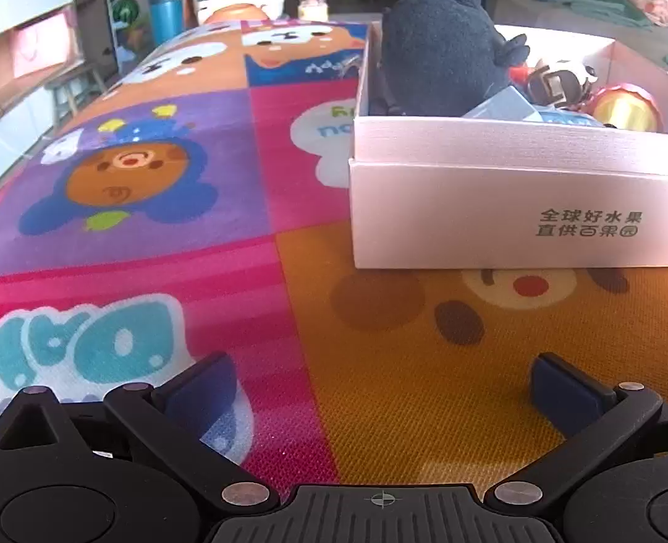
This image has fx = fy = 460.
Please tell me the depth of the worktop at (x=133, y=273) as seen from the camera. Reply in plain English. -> Along the camera's viewing axis, the worktop at (x=133, y=273) is 20.1 centimeters out.
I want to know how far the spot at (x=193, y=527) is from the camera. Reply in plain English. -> The image puts the spot at (x=193, y=527) at a depth of 5.5 centimeters.
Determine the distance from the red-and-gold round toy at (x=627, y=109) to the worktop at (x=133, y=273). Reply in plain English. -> The actual distance between the red-and-gold round toy at (x=627, y=109) and the worktop at (x=133, y=273) is close to 28.2 centimeters.
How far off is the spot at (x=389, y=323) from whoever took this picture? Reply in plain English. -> The estimated depth of the spot at (x=389, y=323) from the camera is 17.2 centimeters.
